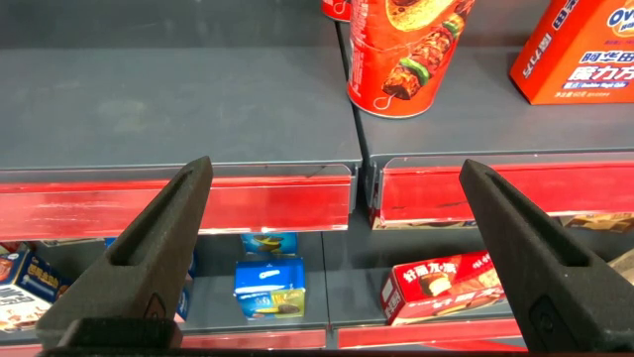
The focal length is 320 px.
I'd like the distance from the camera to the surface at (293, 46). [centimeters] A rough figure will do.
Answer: approx. 28 centimeters
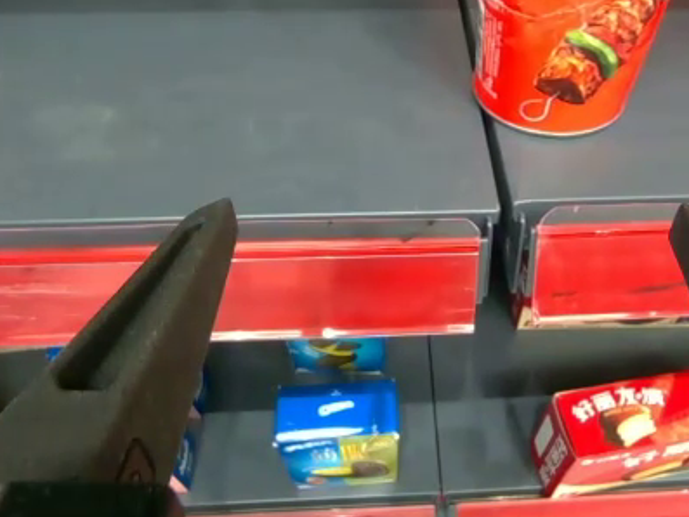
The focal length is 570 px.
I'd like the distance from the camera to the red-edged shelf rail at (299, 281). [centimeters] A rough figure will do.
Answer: approx. 21 centimeters
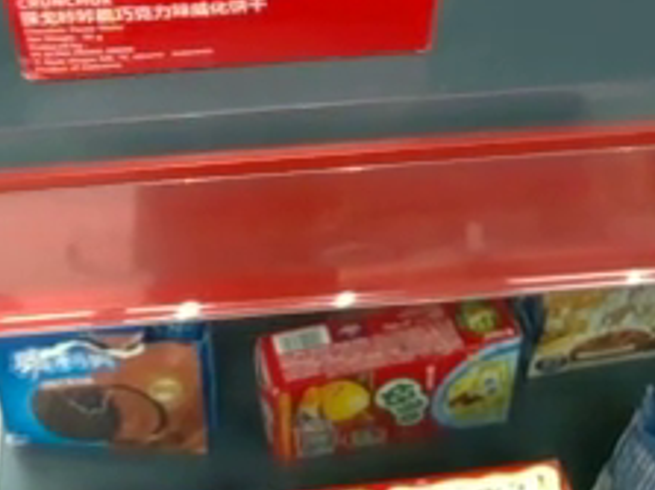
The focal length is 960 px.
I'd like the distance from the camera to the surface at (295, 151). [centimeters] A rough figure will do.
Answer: approx. 21 centimeters
